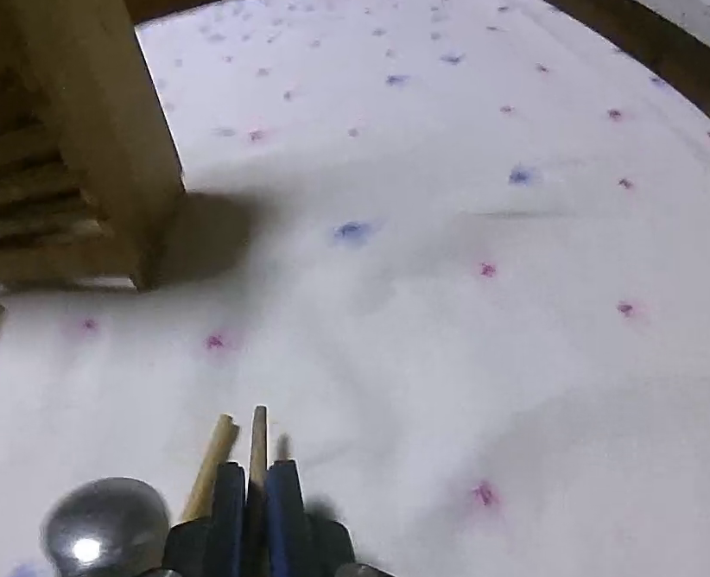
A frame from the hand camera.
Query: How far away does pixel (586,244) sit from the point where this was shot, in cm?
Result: 17.5 centimeters from the camera.
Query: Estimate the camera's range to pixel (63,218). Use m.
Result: Around 0.163 meters.
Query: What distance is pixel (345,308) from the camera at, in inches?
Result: Its depth is about 6.6 inches.
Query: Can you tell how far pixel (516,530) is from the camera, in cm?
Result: It's about 11.5 centimeters away.
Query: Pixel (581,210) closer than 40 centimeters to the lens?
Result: yes
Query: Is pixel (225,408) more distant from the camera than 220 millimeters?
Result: no
